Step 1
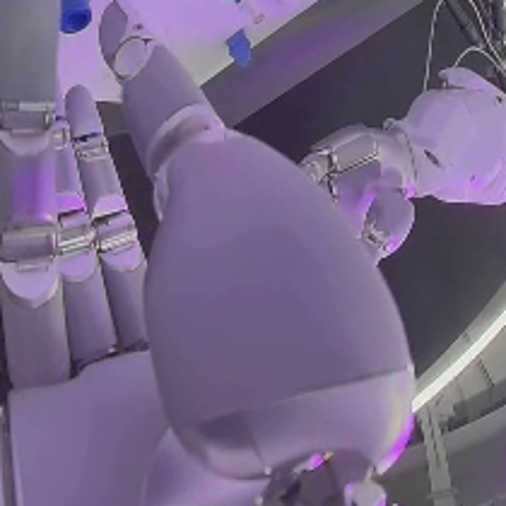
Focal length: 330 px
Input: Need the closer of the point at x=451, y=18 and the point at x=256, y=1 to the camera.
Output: the point at x=256, y=1
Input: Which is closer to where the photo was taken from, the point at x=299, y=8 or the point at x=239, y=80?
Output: the point at x=299, y=8
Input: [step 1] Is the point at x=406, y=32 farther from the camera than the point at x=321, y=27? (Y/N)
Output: Y
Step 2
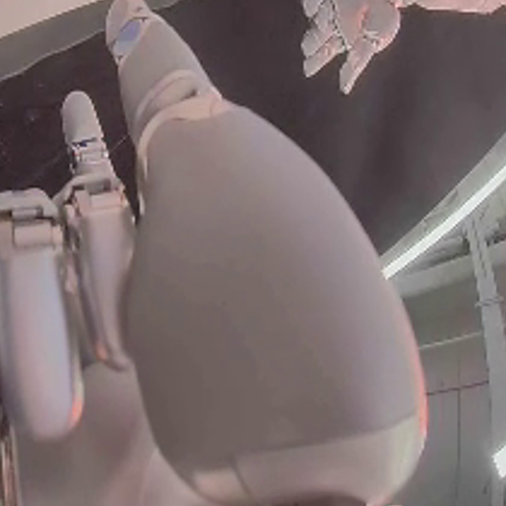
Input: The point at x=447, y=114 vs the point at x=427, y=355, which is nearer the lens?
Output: the point at x=447, y=114
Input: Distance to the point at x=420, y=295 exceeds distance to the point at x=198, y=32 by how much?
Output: approx. 1.831 m
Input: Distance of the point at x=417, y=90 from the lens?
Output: approx. 1.126 m
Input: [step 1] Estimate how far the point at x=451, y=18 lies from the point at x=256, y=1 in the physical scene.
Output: approx. 0.744 m
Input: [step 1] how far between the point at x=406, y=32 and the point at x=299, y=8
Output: approx. 0.601 m
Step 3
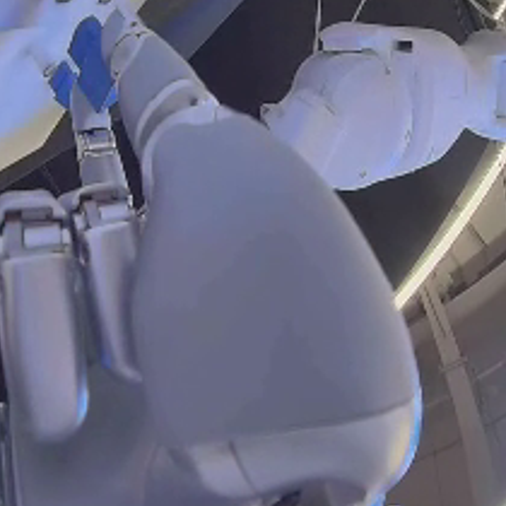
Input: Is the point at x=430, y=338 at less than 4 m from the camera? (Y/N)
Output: Y
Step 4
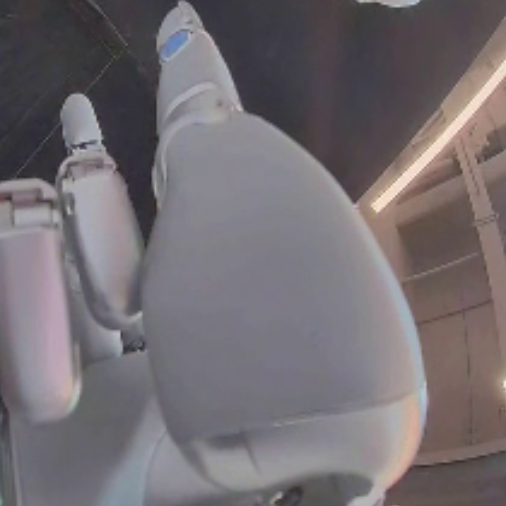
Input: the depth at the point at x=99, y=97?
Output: approx. 0.745 m
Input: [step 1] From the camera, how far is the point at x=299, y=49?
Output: approx. 0.437 m
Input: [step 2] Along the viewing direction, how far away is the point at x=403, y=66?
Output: approx. 1.082 m
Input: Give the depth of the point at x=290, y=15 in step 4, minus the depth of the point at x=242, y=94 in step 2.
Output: -0.142 m
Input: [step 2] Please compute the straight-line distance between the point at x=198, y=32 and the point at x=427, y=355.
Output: approx. 2.793 m
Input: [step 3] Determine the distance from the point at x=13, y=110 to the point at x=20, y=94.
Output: approx. 0.014 m
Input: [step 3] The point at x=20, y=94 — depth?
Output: approx. 0.163 m
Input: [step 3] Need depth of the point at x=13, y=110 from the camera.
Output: approx. 0.170 m
